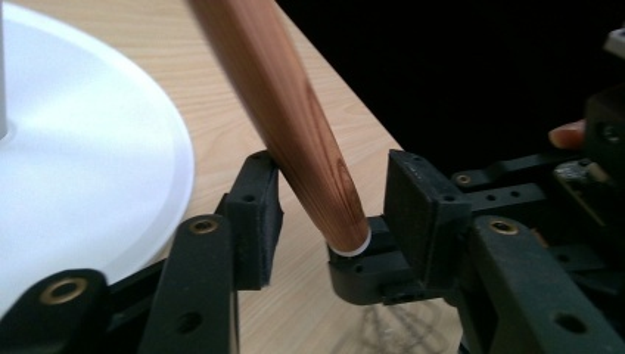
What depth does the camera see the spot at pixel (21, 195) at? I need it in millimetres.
151 millimetres
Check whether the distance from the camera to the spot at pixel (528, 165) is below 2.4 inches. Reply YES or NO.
NO
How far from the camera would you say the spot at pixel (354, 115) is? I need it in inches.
17 inches
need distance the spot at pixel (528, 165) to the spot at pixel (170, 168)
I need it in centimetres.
20 centimetres
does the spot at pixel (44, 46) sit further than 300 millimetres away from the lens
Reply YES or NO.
NO
